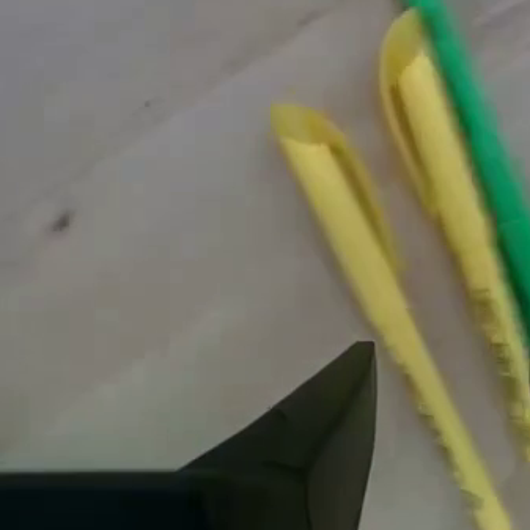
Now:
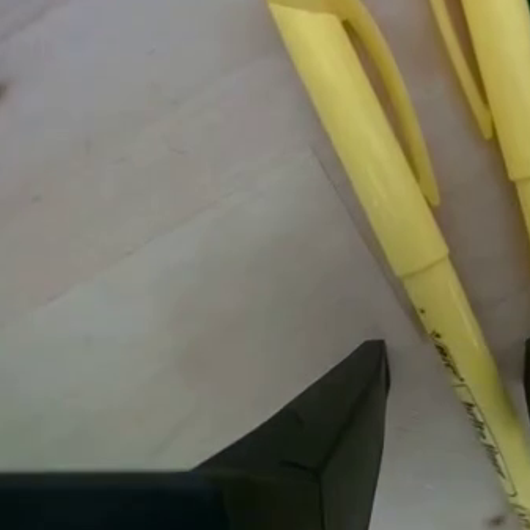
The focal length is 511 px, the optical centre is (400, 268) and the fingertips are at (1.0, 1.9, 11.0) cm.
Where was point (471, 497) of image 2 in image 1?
[431, 488]
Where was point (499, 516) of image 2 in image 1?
[451, 499]
